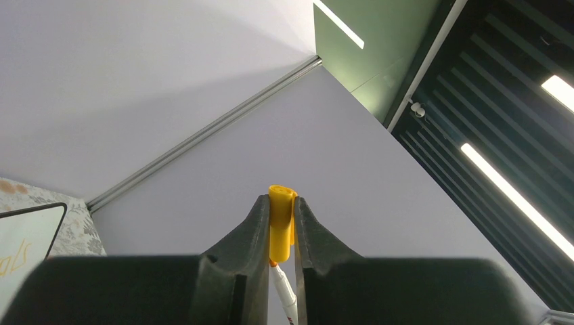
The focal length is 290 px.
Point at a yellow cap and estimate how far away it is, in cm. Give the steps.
Position in the image: (281, 194)
Endpoints: (282, 186), (282, 261)
Size in pixels = 261 - 186 = 75 px
Actual size ≈ 3.9 cm
Depth = focal length × actual size / size in pixels = 290 × 3.9 / 75 = 15.1 cm
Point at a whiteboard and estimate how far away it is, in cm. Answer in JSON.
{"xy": [28, 225], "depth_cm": 41.7}
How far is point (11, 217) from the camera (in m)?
0.378
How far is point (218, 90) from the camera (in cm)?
90.1
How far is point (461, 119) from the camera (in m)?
2.361
